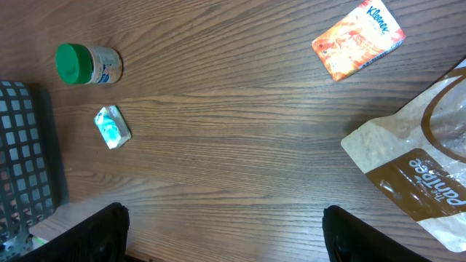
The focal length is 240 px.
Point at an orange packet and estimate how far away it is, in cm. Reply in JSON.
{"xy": [357, 40], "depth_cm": 24.0}
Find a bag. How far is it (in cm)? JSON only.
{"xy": [421, 167], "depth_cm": 21.6}
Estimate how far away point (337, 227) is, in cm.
8.5
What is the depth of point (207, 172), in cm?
40.1
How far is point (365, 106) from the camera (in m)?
0.273
